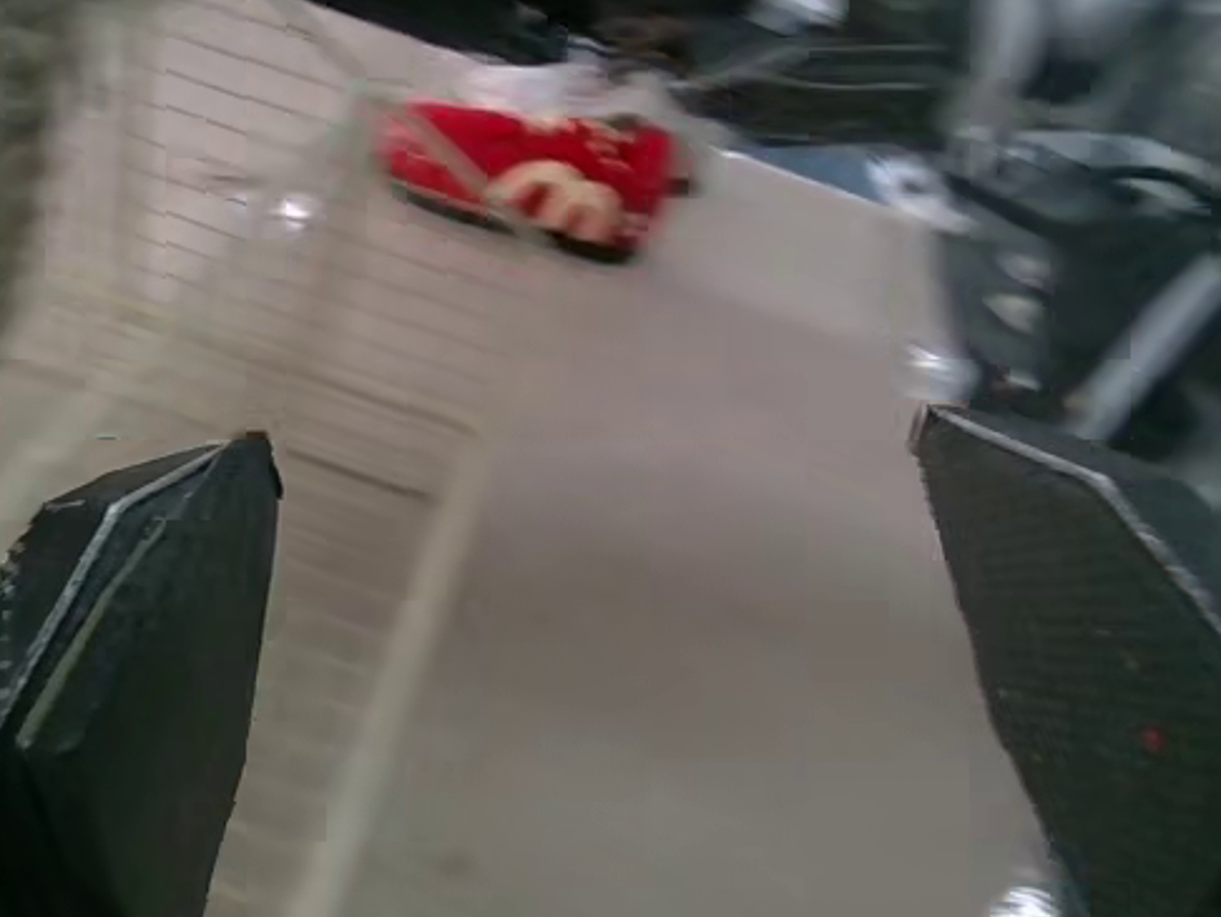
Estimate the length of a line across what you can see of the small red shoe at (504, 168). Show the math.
Actual size ≈ 15.9 cm
Opposite edges: (383, 144), (664, 200)
Size in the image = √((664 − 383)² + (200 − 144)²) = 287 px
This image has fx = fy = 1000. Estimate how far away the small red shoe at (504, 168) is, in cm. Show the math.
Distance from the camera = focal length × actual size / size in the image = 1000 × 15.9 / 287 = 55.4 cm
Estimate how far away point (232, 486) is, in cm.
8.8
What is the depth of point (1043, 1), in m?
0.268
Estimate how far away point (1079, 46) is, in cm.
28.2
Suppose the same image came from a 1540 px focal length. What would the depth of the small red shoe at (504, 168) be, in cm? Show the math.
Distance from the camera = focal length × actual size / size in the image = 1540 × 15.9 / 287 = 85.3 cm
